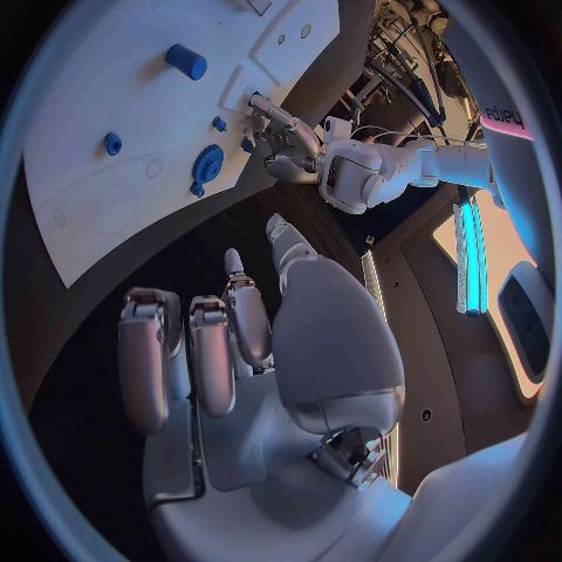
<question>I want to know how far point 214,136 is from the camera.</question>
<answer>19.3 cm</answer>
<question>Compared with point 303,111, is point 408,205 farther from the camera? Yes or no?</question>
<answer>Yes</answer>
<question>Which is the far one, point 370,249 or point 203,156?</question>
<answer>Point 370,249</answer>
